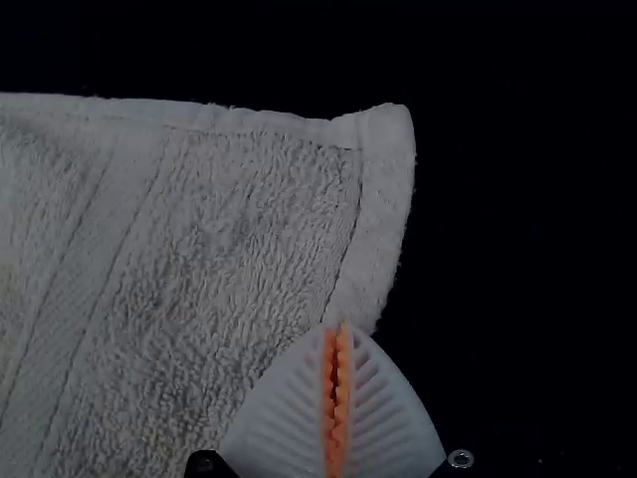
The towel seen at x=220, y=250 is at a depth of 130 mm.
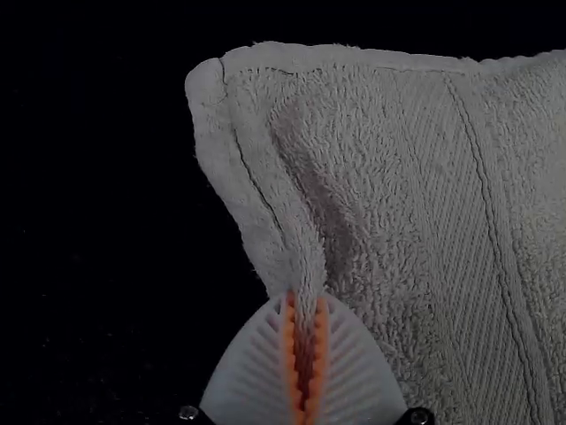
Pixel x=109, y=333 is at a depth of 112 mm.
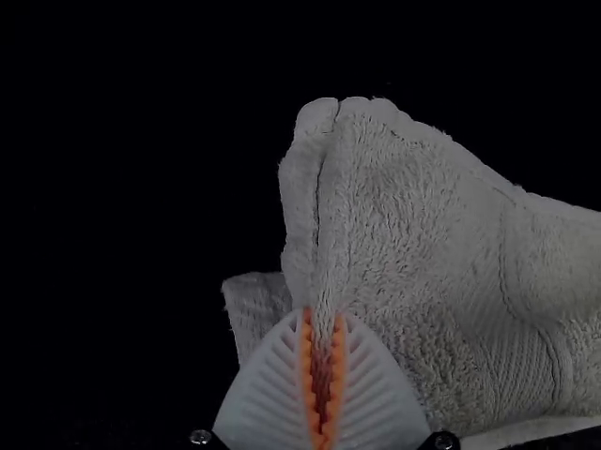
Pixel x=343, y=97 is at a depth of 227 mm.
